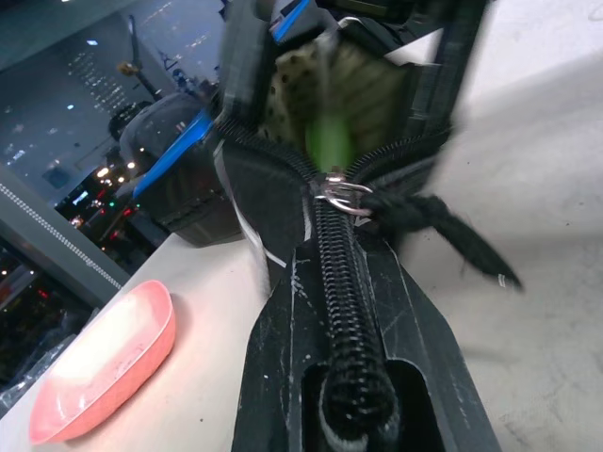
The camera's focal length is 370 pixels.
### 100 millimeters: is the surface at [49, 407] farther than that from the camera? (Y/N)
Y.

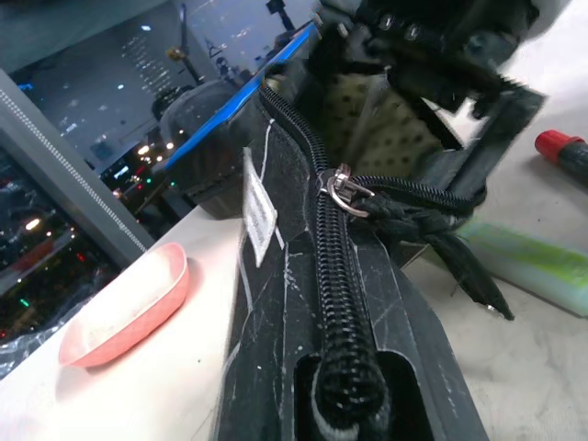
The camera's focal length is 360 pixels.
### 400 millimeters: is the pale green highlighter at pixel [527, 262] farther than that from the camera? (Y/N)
N.

